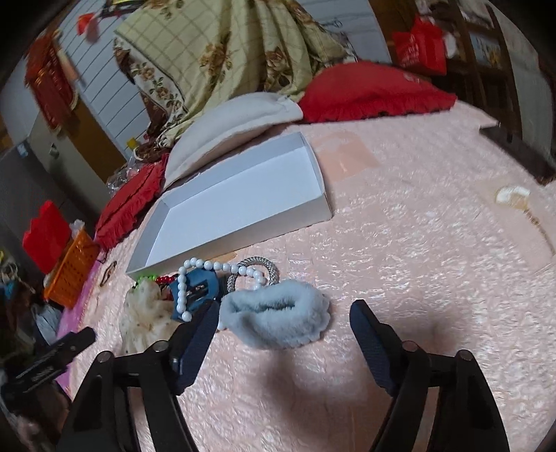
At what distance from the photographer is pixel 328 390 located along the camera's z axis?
0.407 ft

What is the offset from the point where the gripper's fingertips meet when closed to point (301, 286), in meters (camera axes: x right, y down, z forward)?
(0.013, -0.011, 0.008)

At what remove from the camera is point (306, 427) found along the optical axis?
111 mm

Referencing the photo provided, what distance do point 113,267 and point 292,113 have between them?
1.837 ft

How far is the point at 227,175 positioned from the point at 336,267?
11.91 inches

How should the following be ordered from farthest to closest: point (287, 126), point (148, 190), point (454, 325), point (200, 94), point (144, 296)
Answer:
point (200, 94) > point (148, 190) > point (287, 126) > point (144, 296) > point (454, 325)

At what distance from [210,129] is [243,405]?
529mm

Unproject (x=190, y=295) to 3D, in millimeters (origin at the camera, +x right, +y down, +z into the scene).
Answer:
(-91, 49, 201)

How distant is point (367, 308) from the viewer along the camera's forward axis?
0.325 feet

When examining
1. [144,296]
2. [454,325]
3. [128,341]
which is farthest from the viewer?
[144,296]

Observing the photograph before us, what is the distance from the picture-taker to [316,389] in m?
0.128

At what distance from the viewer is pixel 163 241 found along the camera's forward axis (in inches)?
14.15

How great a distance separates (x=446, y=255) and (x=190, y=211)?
397 millimetres

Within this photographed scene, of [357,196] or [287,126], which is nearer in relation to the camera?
[357,196]

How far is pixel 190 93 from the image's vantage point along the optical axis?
782 millimetres

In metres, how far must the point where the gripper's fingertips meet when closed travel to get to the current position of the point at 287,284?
0.018

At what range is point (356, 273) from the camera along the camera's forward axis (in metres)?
0.175

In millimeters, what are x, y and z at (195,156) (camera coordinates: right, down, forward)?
(-206, -221, 463)

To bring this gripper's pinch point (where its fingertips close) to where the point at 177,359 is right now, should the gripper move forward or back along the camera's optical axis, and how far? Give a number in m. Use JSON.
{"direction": "back", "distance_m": 0.062}

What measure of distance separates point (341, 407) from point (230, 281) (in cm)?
16.4

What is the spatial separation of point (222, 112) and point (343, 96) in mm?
296

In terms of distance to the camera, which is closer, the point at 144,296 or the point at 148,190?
the point at 144,296

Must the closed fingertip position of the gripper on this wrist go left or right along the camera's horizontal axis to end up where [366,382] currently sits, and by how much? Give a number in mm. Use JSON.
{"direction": "right", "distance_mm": 58}

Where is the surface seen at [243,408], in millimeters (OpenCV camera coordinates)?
(-29, 131, 136)

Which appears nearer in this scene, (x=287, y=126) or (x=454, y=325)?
(x=454, y=325)

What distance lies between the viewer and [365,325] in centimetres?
9.2

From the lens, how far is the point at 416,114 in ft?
0.979
